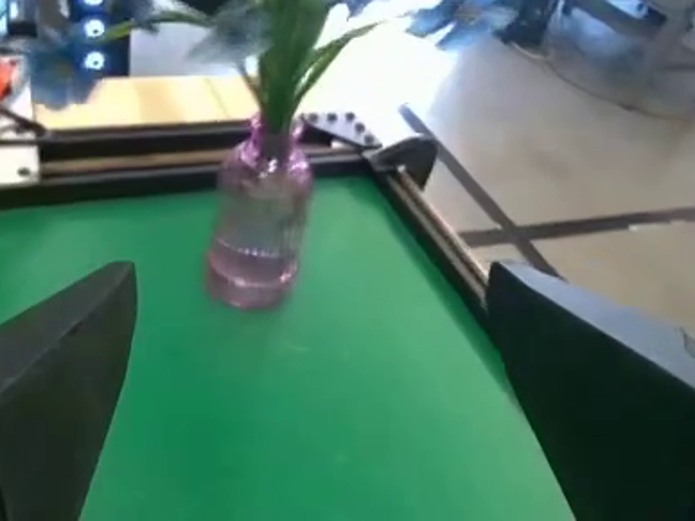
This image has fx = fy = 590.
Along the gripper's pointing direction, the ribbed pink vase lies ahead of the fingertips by 223mm.
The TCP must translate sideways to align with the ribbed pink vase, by 15mm left.
